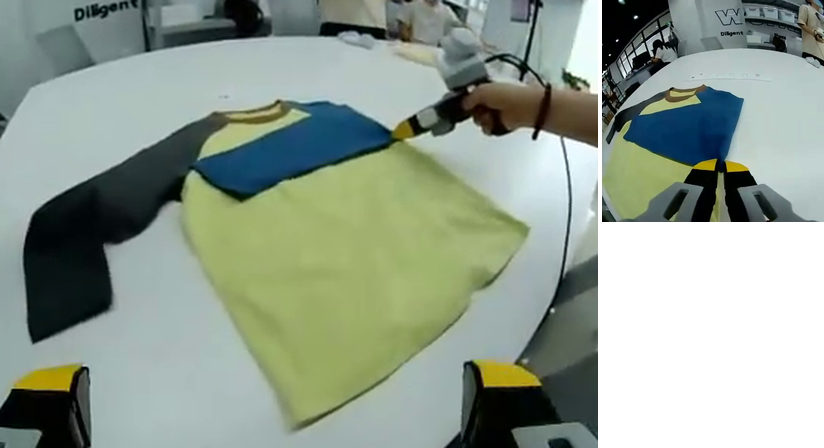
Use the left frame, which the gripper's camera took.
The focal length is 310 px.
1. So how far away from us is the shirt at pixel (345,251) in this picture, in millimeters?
284 millimeters
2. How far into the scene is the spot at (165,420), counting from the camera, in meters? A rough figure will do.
0.16 meters
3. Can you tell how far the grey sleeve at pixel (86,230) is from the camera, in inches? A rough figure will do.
10 inches
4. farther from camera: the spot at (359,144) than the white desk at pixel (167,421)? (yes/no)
Yes
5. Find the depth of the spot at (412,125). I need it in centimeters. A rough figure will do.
41 centimeters
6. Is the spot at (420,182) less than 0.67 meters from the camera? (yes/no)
Yes
